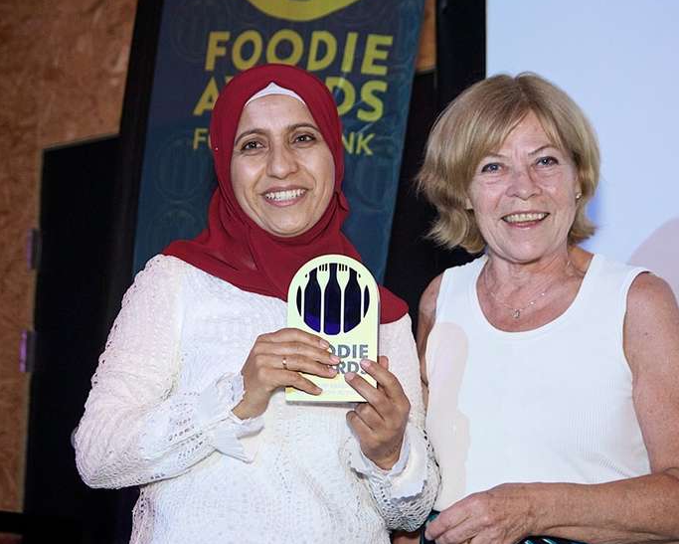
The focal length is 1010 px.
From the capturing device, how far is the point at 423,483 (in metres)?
2.03

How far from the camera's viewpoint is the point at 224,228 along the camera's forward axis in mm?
2183

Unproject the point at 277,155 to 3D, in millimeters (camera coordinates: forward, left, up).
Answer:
(2103, 128, 241)

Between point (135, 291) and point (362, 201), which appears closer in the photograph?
point (135, 291)

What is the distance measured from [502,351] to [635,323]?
0.30m

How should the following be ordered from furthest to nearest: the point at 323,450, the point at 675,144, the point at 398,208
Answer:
the point at 398,208, the point at 675,144, the point at 323,450

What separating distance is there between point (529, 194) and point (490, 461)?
0.58 meters

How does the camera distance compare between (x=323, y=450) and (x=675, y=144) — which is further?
(x=675, y=144)

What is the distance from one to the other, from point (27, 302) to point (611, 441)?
278 cm

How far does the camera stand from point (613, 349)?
2085mm

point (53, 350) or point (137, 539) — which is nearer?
point (137, 539)

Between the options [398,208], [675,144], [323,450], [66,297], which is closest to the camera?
[323,450]

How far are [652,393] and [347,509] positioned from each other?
656 mm

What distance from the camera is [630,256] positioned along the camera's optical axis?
2.73 m

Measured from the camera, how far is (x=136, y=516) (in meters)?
2.10

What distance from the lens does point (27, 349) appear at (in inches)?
162

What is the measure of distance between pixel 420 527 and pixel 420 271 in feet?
3.46

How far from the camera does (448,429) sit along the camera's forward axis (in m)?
2.25

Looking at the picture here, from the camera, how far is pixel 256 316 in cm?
207

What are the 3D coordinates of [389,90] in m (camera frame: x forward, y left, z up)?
(3.02, -0.15, 0.54)

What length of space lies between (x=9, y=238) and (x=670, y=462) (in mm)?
3033

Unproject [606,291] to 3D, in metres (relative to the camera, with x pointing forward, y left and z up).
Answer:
(2.14, -0.56, -0.04)

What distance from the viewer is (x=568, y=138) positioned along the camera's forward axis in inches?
87.8
